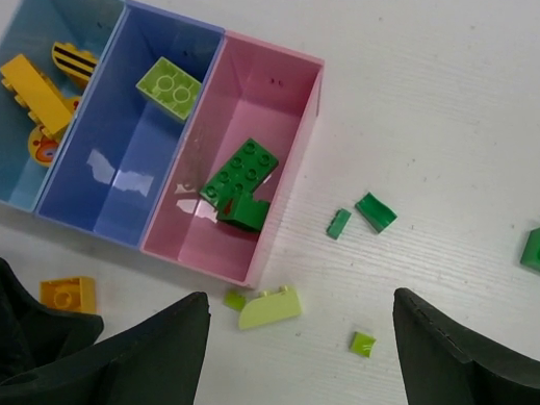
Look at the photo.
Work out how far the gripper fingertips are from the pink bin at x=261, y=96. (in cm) About 25.3 cm.
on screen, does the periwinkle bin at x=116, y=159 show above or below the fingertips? Above.
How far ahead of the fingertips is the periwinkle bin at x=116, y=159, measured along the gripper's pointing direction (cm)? About 19.0 cm.
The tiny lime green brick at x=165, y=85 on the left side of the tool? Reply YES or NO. YES.
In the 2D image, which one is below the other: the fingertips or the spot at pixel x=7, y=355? The spot at pixel x=7, y=355.
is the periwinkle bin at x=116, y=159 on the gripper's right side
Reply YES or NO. NO.
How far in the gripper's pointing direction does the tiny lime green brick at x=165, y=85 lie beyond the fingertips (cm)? About 21.7 cm.
